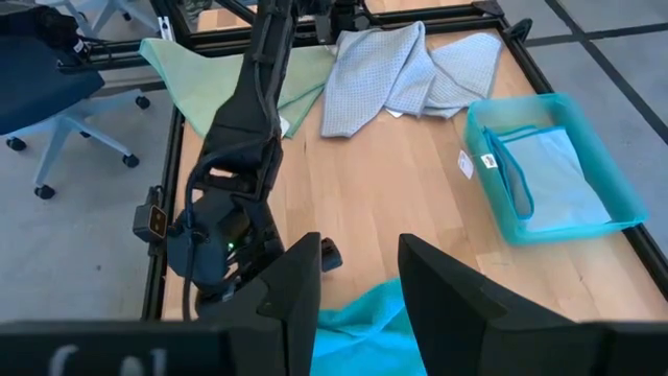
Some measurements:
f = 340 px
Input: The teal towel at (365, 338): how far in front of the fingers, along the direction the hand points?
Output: 10.2 inches
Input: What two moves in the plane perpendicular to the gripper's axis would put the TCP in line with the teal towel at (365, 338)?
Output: right: 1.3 inches / down: 11.6 inches
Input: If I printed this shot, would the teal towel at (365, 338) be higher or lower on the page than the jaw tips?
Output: lower
